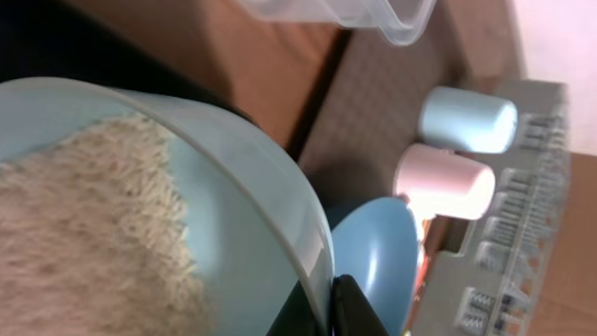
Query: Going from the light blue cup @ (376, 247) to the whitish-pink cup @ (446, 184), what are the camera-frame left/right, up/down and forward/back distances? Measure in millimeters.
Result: 72 millimeters to the right, then 62 millimeters up, then 8 millimeters forward
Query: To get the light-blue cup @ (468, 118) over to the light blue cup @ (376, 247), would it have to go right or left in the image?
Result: Left
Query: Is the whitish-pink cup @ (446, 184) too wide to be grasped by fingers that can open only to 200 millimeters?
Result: No
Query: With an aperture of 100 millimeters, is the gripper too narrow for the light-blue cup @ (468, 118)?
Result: No
